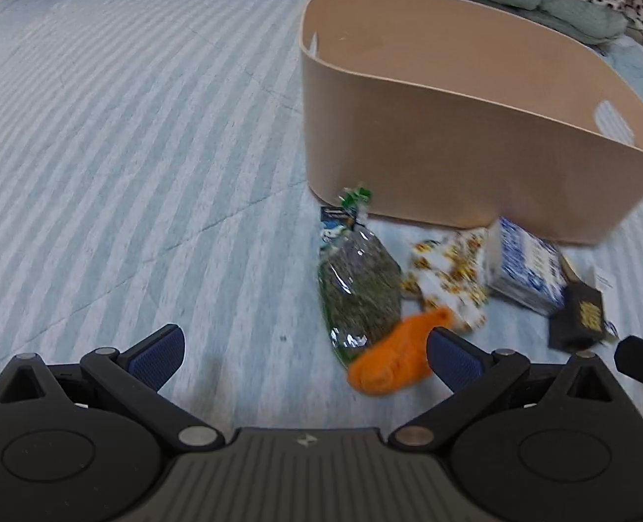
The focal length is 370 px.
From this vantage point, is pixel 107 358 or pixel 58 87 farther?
pixel 58 87

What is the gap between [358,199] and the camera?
20.1 cm

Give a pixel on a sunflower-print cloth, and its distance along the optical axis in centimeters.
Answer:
(449, 278), 21.1 centimeters

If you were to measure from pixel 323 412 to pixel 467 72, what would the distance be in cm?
33.6

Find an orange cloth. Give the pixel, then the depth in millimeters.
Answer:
(398, 354), 186 millimeters

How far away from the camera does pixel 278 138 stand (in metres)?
0.288

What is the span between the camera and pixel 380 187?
0.748 ft

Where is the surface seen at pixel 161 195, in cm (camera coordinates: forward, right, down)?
(25.0, -11.7, -4.7)

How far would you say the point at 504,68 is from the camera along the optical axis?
1.014 ft

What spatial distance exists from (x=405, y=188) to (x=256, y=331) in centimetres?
12.5

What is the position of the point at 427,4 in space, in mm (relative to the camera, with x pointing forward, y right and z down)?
(271, 101, -235)

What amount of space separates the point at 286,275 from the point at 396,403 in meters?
0.101

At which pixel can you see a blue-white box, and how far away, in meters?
[524,268], 0.212 meters

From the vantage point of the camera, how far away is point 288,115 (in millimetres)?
304

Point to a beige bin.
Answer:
(454, 135)

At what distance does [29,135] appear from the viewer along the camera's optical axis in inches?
10.52

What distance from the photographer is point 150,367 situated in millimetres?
111

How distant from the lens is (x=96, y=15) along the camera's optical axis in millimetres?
413

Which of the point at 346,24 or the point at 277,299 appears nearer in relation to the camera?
the point at 277,299

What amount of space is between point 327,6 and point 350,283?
234 mm

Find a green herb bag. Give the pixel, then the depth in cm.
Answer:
(356, 289), 19.3 cm

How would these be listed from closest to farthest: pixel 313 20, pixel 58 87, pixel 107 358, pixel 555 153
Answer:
pixel 107 358 < pixel 555 153 < pixel 313 20 < pixel 58 87

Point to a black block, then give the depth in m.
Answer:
(578,313), 0.200 m
